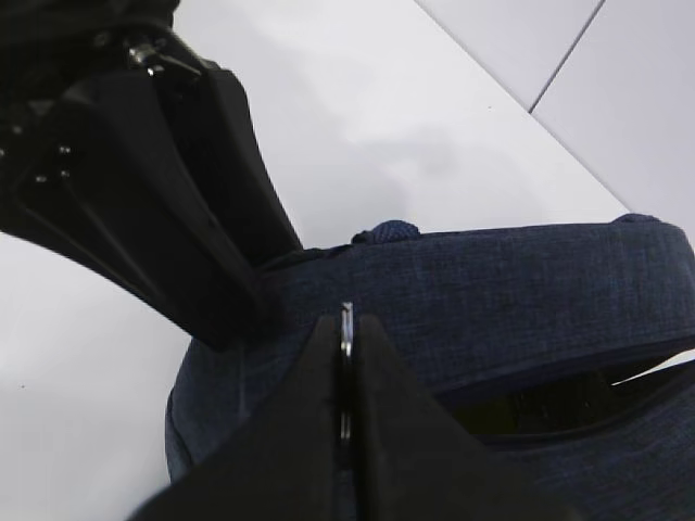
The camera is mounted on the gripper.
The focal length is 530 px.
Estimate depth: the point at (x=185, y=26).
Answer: Approx. 543 mm
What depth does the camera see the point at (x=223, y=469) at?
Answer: Approx. 66 mm
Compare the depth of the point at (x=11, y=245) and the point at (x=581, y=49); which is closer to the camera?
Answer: The point at (x=11, y=245)
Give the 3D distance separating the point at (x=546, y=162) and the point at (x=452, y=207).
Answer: Approx. 133 mm
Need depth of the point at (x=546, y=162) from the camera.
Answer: Approx. 539 mm
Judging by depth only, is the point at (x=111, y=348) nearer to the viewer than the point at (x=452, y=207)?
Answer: Yep
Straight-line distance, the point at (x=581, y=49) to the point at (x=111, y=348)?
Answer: Approx. 478 mm
